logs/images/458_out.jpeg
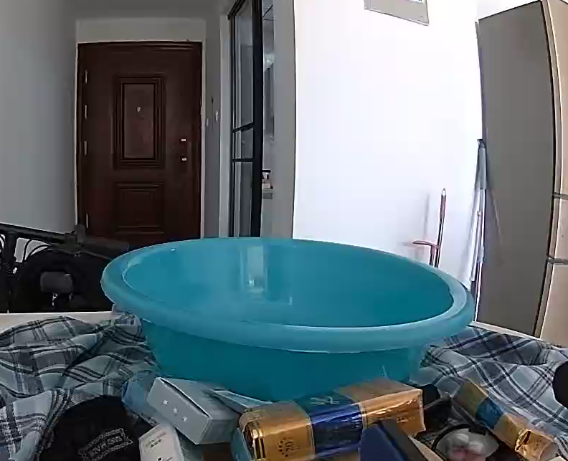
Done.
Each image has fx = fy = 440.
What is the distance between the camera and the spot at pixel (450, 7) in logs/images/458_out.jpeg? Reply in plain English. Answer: From the lens, the spot at pixel (450, 7) in logs/images/458_out.jpeg is about 1.93 meters away.
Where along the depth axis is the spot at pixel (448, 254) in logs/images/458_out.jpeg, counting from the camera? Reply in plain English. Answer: The distance from the camera to the spot at pixel (448, 254) in logs/images/458_out.jpeg comes out to 2.01 meters.
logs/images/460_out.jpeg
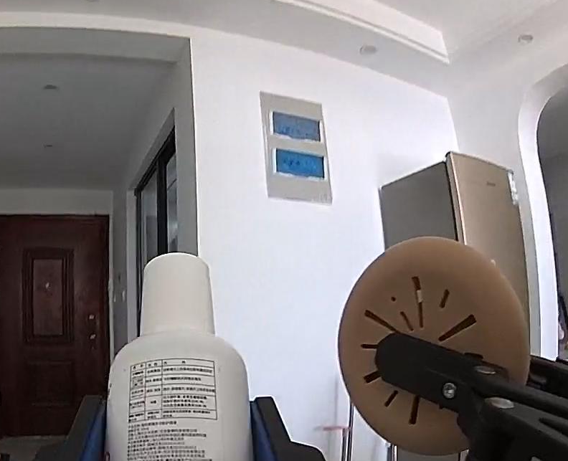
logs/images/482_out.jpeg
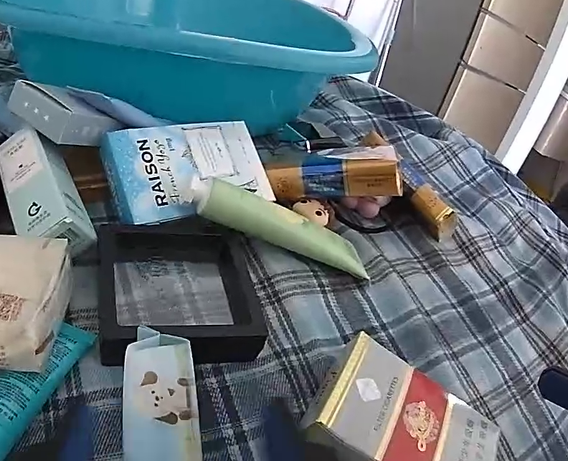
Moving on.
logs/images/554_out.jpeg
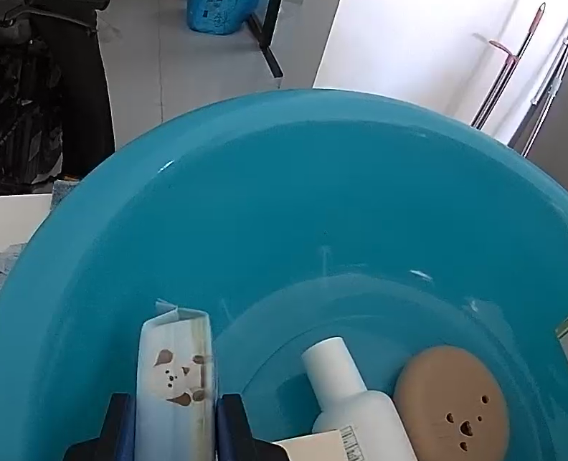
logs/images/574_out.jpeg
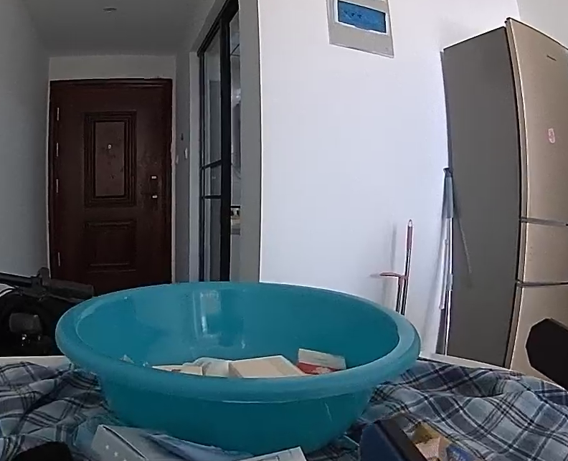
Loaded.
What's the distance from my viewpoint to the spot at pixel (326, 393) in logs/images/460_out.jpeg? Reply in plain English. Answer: The depth of the spot at pixel (326, 393) in logs/images/460_out.jpeg is 1.88 meters.
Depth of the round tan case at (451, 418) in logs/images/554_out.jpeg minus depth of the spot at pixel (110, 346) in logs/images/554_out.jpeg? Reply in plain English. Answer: Relative to the camera, the round tan case at (451, 418) in logs/images/554_out.jpeg is deeper than the spot at pixel (110, 346) in logs/images/554_out.jpeg by 0.08 meters.
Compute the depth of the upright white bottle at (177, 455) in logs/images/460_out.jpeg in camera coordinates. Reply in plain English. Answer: The distance from the camera to the upright white bottle at (177, 455) in logs/images/460_out.jpeg comes out to 0.08 meters.
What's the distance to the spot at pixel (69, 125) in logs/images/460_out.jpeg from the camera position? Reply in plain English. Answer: The scene depth at the spot at pixel (69, 125) in logs/images/460_out.jpeg is 3.01 meters.
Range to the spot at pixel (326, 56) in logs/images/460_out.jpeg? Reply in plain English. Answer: From where the picture was taken, the spot at pixel (326, 56) in logs/images/460_out.jpeg is about 2.48 meters away.
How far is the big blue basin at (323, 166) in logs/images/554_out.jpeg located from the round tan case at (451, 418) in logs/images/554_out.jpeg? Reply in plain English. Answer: Measured in 3D, the distance from the big blue basin at (323, 166) in logs/images/554_out.jpeg to the round tan case at (451, 418) in logs/images/554_out.jpeg is 0.15 meters.
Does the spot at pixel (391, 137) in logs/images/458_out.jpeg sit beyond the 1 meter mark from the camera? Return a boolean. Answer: true
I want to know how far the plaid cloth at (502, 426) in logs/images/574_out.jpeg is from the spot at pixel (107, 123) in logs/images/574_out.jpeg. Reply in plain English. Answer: The segment joining the plaid cloth at (502, 426) in logs/images/574_out.jpeg and the spot at pixel (107, 123) in logs/images/574_out.jpeg has a length of 4.54 meters.
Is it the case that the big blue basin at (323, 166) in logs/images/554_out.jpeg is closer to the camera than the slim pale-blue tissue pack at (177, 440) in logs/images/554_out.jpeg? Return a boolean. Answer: false
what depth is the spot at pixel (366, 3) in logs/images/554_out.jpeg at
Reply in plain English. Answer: The distance from the camera to the spot at pixel (366, 3) in logs/images/554_out.jpeg is 1.33 meters.
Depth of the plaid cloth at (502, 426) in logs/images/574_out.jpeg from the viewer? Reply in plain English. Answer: The plaid cloth at (502, 426) in logs/images/574_out.jpeg has a depth from the camera of 0.39 meters.
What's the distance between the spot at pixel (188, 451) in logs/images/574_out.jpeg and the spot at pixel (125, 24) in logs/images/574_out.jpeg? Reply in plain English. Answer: As the crow flies, the spot at pixel (188, 451) in logs/images/574_out.jpeg to the spot at pixel (125, 24) in logs/images/574_out.jpeg is 4.12 meters.
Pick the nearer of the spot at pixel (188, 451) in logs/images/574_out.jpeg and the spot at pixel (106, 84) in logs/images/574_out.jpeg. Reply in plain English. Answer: The spot at pixel (188, 451) in logs/images/574_out.jpeg and the spot at pixel (106, 84) in logs/images/574_out.jpeg differ in depth, and the closer of them is the spot at pixel (188, 451) in logs/images/574_out.jpeg.
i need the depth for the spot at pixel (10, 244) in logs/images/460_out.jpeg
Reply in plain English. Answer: From the lens, the spot at pixel (10, 244) in logs/images/460_out.jpeg is about 3.80 meters away.
